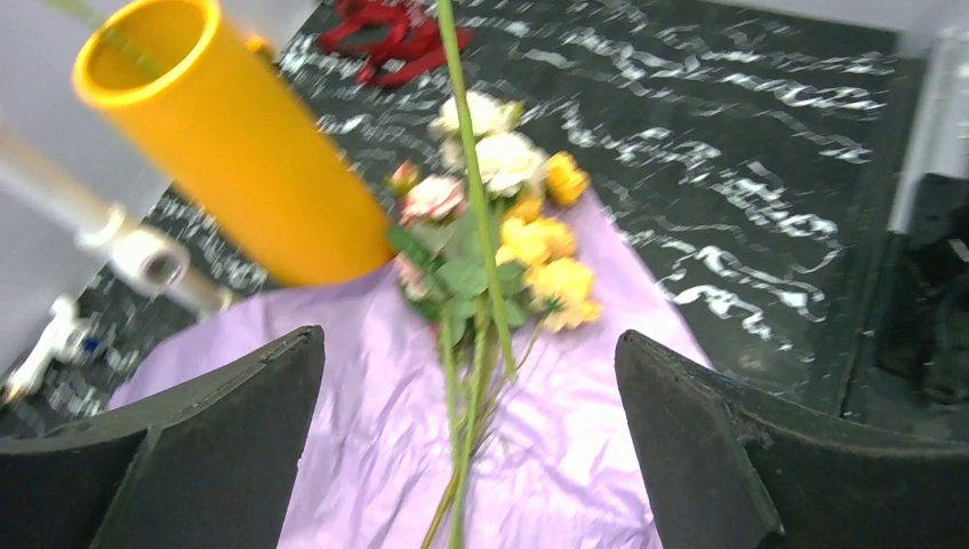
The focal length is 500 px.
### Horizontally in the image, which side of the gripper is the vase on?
Left.

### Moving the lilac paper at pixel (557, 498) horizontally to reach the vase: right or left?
Left.

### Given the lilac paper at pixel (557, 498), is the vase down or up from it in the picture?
Up.

